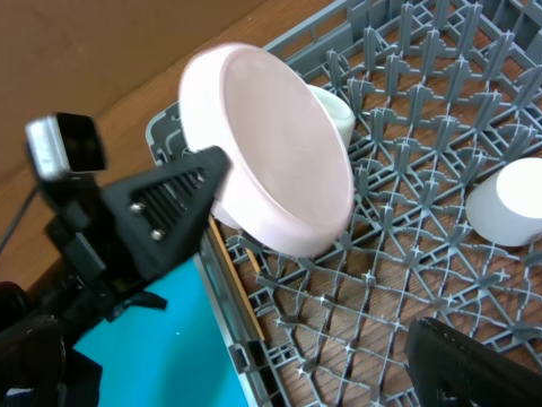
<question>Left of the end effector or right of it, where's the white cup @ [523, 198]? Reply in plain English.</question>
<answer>To reach the white cup @ [523, 198], the hand has to go right.</answer>
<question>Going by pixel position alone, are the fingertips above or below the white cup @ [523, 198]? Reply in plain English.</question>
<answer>The fingertips appear below the white cup @ [523, 198] in the image.</answer>
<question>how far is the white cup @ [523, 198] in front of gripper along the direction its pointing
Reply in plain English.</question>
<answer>Looking down the gripper's axis, the fingertips are behind the white cup @ [523, 198] by 0.229 m.</answer>
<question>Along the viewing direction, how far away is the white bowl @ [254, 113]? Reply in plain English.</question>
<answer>The white bowl @ [254, 113] appears at a camera distance of 0.255 m.</answer>
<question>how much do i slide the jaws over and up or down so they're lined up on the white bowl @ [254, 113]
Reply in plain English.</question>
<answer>To face the white bowl @ [254, 113] head-on, the hand should translate 0.012 m right and 0.021 m up.</answer>
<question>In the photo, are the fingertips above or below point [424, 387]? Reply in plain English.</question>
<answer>In the photo, the fingertips are above point [424, 387].</answer>
